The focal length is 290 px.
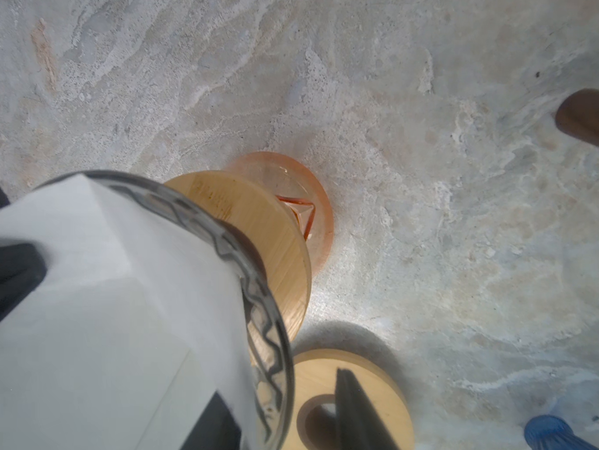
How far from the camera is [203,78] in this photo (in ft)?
0.74

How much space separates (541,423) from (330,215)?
21.4 cm

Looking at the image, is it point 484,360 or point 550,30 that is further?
point 484,360

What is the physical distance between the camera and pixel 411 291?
0.23m

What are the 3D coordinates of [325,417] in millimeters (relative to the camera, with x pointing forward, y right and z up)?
(72, 6, -43)

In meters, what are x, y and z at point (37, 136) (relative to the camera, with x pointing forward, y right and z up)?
(0.267, -0.248, 0.078)

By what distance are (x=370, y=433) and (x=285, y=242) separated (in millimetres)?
82

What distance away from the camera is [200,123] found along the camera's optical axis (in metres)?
0.23

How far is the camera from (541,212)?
0.661 ft

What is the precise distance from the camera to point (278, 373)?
3.28 inches

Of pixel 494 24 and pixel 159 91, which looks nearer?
pixel 494 24

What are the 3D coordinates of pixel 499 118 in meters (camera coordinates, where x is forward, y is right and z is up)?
(0.194, 0.130, 0.065)

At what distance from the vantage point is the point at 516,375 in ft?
0.75

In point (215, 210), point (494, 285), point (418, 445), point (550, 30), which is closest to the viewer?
point (215, 210)

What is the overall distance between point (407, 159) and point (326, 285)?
110 millimetres

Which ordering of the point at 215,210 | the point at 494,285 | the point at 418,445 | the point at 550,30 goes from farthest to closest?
the point at 418,445 > the point at 494,285 > the point at 550,30 > the point at 215,210

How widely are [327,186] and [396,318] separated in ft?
0.37

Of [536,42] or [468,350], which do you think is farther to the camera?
[468,350]

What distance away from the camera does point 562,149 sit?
192 mm

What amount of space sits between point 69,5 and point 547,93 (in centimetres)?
36.1

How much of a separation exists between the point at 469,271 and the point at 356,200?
9.4 cm

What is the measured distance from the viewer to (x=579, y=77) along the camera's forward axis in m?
0.18

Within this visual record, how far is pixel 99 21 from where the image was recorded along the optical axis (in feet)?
0.76
